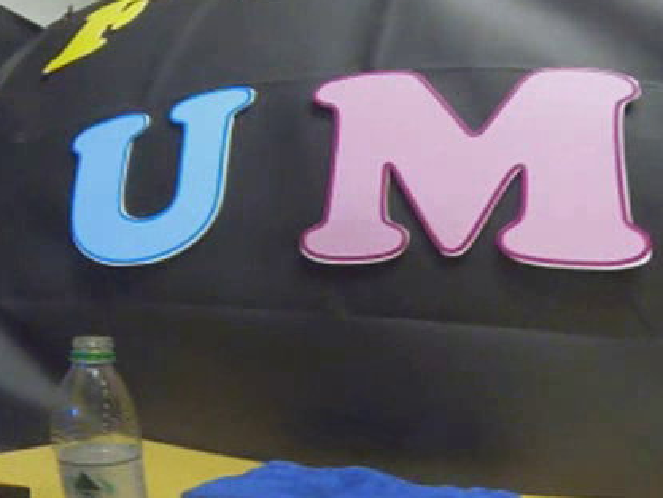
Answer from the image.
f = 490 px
Query: Report the point-to-point distance between the spot at column 43, row 481 and the spot at column 485, row 454. Report lengths in centimeters.
Result: about 57.6 cm
Query: Can you tell how far the spot at column 204, row 338 is from the camera? Report lengths in centimeters.
Result: about 61.3 cm
Query: Any idea how far the spot at column 204, row 338 is from the spot at column 624, row 358? Report lengths in centimeters.
Result: about 50.9 cm
Query: What is the Euclidean distance between the spot at column 485, row 398 and the spot at column 558, row 161? Report lengths in centimeters.
Result: about 30.6 cm
Query: Estimate the distance from the camera to the spot at column 624, row 358. Report lengths in centimeters.
Result: about 41.9 cm
Query: Range to the spot at column 558, row 161? Report lengths in centimeters.
Result: about 46.5 cm
Query: What's the distance from my viewpoint to the spot at column 43, row 481? Report lengths in centimeters.
Result: about 47.4 cm
Query: Depth reading at the spot at column 617, row 341? Report lengths in centimeters.
Result: about 42.5 cm
